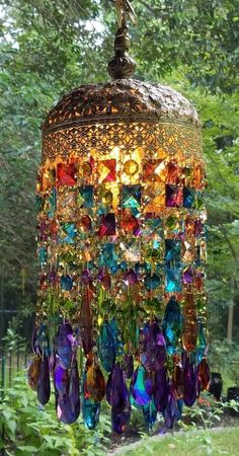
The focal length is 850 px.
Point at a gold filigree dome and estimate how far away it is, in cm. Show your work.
Location: (120, 105)
Endpoints: (49, 114), (190, 103)
Size in pixels = sqrt((190 - 49)**2 + (114 - 103)**2) = 141 px
Physical size ~ 15.7 cm
Distance = focal length * physical size / size in pixels = 850 * 15.7 / 141 = 94.6 cm
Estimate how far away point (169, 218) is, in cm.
90.7
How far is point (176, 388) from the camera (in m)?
0.913
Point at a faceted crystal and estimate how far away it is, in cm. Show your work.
Location: (86, 324)
Endpoints: (85, 294), (86, 354)
Size in pixels = sqrt((86 - 85)**2 + (354 - 294)**2) = 60 px
Physical size ~ 6.3 cm
Distance = focal length * physical size / size in pixels = 850 * 6.3 / 60 = 89.2 cm
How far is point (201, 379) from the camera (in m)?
0.959
